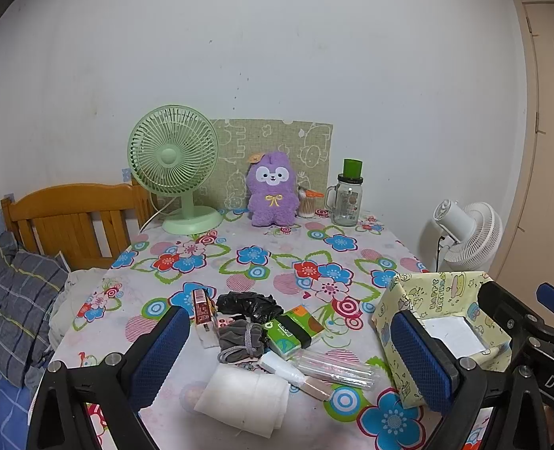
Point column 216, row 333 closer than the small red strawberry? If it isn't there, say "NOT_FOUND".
NOT_FOUND

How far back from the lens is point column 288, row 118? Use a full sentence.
From the viewpoint of this photo, point column 288, row 118 is 0.682 m away.

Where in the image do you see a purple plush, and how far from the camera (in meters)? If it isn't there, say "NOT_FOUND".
column 272, row 189, 0.641 m

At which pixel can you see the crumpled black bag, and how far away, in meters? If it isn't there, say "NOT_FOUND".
column 250, row 304, 0.330 m

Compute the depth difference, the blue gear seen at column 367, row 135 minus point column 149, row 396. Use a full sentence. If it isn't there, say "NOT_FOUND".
NOT_FOUND

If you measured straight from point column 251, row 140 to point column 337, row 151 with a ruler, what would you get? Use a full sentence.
The distance from point column 251, row 140 to point column 337, row 151 is 0.270 m.

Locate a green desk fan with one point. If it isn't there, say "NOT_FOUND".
column 176, row 168

